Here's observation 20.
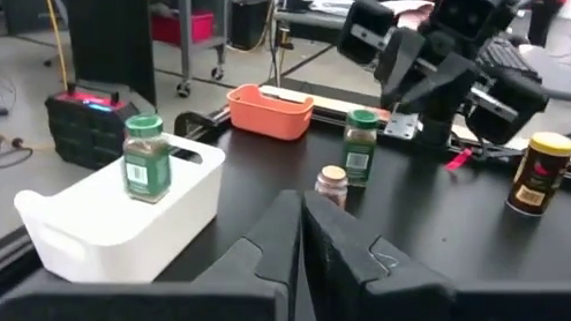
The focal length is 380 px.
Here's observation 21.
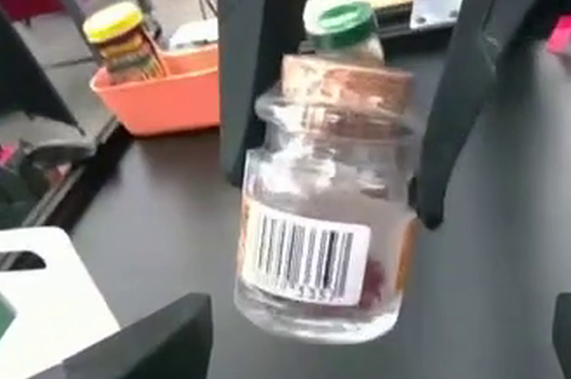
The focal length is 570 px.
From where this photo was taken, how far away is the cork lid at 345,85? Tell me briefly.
Roughly 11.3 centimetres from the viewpoint.
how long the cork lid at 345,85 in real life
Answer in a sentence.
I make the cork lid at 345,85 about 2.7 centimetres.
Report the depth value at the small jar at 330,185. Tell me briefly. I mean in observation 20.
46.7 centimetres, roughly.
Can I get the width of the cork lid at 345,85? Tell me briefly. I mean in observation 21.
Just about 1.4 centimetres.
